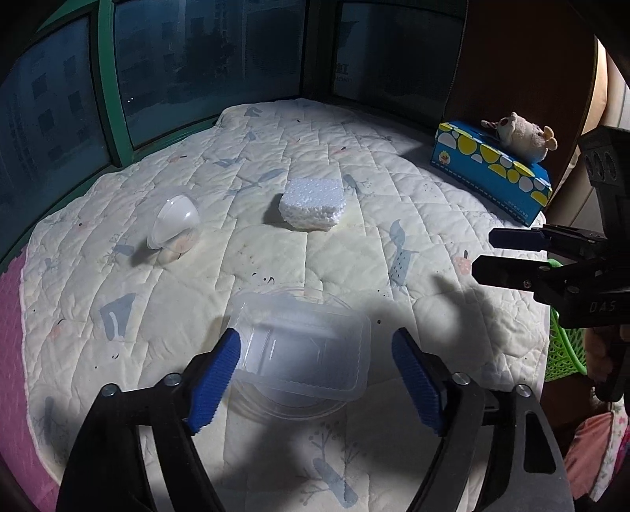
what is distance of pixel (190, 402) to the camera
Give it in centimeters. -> 6.1 cm
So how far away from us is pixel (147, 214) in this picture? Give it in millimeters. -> 256 mm
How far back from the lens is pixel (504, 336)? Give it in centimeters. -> 17.2 cm
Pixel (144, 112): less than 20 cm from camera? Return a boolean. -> False
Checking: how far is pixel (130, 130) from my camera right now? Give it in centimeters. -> 34.8 cm
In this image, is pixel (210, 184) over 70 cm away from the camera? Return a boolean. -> False
